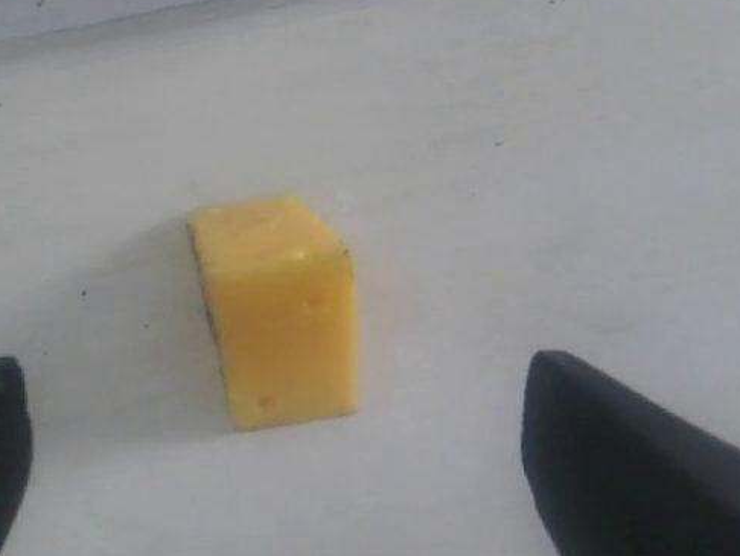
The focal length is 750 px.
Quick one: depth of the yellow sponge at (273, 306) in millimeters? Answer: 158 mm
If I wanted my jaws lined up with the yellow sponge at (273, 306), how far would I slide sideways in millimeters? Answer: Left by 3 mm
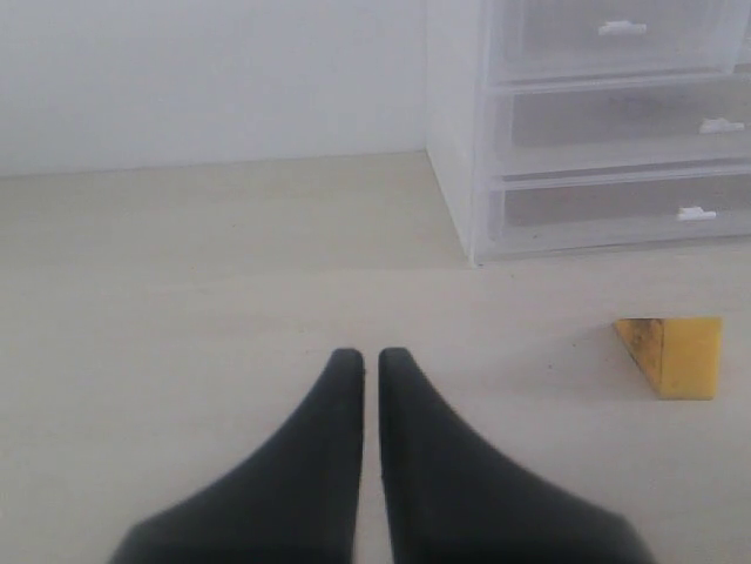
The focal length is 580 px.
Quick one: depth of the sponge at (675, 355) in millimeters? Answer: 337 mm
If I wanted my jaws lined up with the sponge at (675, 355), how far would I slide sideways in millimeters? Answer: Right by 173 mm
